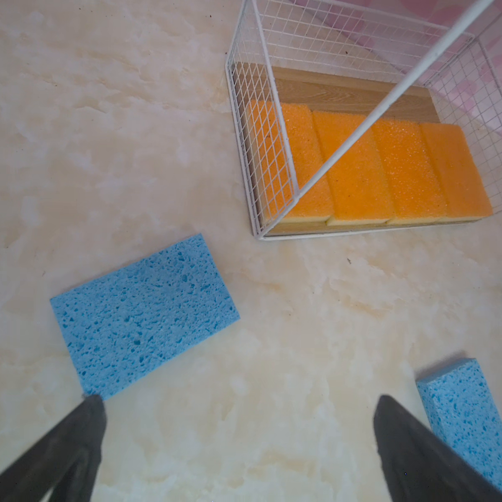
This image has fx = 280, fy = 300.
During a right-to-left gripper sweep in the camera's view, is the blue sponge at column 151, row 309 reached after or before the gripper's present spot? Answer: after
To make space for a caption beside the blue sponge at column 151, row 309, away from the orange sponge at column 419, row 199, should the image be padded on the left or right edge? Answer: left
